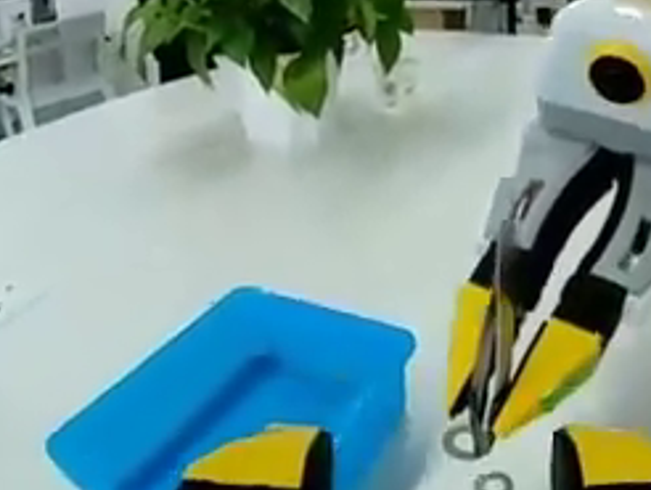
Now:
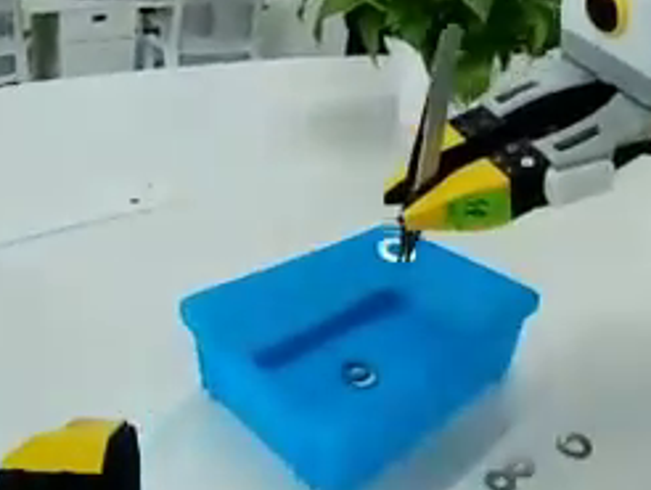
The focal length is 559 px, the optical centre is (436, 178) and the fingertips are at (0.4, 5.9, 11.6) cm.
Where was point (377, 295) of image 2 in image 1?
[250, 363]
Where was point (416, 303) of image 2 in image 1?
[291, 362]
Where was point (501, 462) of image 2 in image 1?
out of view
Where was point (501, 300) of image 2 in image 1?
[376, 347]
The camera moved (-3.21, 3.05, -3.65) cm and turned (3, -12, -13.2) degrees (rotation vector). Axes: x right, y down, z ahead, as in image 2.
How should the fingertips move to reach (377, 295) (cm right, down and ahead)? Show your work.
Match in image 1: (250, 363)
Lens distortion: too large to triangulate
Estimated depth ≈ 37.4 cm
Right of the camera ≈ -4.1 cm
Down from the camera ≈ 8.0 cm
From the fingertips = (right, down, depth) − fingertips = (-4.1, 8.0, 37.4) − (0.4, 5.9, 11.6) = (-4.5, 2.1, 25.8) cm
Between the fingers? no
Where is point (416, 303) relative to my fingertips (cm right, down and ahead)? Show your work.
Match in image 1: (291, 362)
Lens distortion: too large to triangulate
Estimated depth ≈ 37.1 cm
Right of the camera = (x − centre x) × depth ÷ focal length = (416 − 436) × 37.1 ÷ 559 = -1.3 cm
Down from the camera = (y − centre y) × depth ÷ focal length = (303 − 178) × 37.1 ÷ 559 = 8.3 cm
From the fingertips = (right, down, depth) − fingertips = (-1.3, 8.3, 37.1) − (0.4, 5.9, 11.6) = (-1.7, 2.4, 25.5) cm
Between the fingers? no
